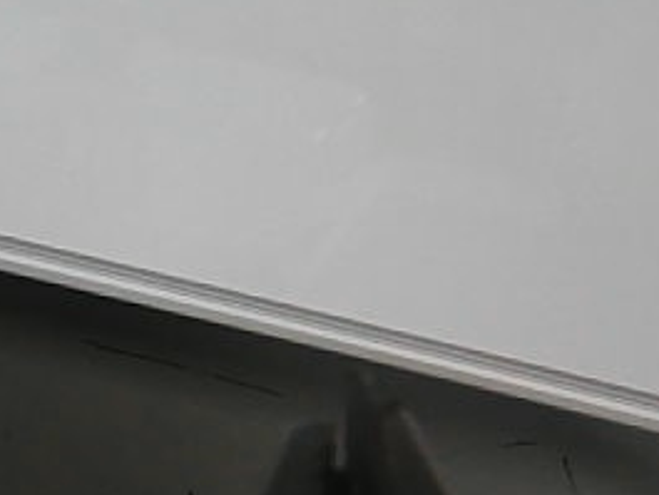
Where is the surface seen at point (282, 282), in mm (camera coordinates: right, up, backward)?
(-19, -14, -501)

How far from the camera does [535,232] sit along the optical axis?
466 mm

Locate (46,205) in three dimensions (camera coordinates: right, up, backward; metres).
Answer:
(-0.117, 0.018, -0.504)

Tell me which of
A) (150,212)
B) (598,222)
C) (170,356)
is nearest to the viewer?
(598,222)

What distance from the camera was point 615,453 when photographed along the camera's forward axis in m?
1.186

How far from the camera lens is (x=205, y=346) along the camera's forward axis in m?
1.216

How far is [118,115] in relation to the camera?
0.475 meters

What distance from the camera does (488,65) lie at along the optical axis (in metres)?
0.434

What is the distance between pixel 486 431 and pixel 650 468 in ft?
0.519

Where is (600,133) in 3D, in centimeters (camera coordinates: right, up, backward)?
(9.8, 4.1, -44.0)

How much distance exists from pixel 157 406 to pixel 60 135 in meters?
0.737

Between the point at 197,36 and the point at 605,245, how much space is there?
172 mm

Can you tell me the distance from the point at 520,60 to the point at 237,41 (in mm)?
104

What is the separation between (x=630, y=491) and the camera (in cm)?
117.3

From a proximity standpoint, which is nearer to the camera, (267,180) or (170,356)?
(267,180)

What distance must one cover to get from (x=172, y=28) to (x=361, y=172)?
3.52 inches

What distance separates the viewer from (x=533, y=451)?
46.60 inches

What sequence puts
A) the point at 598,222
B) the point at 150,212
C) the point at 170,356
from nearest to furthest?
1. the point at 598,222
2. the point at 150,212
3. the point at 170,356

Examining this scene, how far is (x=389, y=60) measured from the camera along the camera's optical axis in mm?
440

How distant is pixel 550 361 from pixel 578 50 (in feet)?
0.440

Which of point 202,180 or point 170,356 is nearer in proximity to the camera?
point 202,180

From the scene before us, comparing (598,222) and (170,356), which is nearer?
(598,222)

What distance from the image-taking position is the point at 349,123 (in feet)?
1.498
